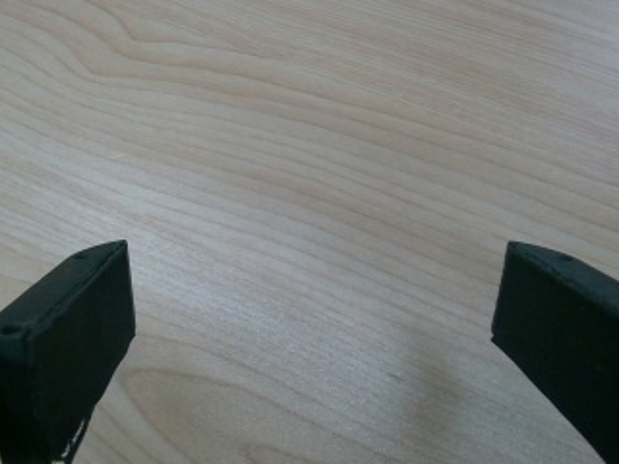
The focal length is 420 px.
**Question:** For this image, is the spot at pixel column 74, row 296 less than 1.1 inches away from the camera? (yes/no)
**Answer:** No

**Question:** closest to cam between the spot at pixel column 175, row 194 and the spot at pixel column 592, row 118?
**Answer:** The spot at pixel column 175, row 194

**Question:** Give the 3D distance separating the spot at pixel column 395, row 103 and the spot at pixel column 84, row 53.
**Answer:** Around 5.2 inches

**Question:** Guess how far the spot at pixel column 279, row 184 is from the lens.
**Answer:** Around 5.7 inches

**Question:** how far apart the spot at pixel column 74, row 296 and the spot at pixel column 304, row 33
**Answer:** Around 6.1 inches

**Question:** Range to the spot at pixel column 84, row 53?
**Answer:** Around 6.8 inches

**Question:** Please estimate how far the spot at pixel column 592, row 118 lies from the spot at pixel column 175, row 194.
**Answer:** Around 6.3 inches

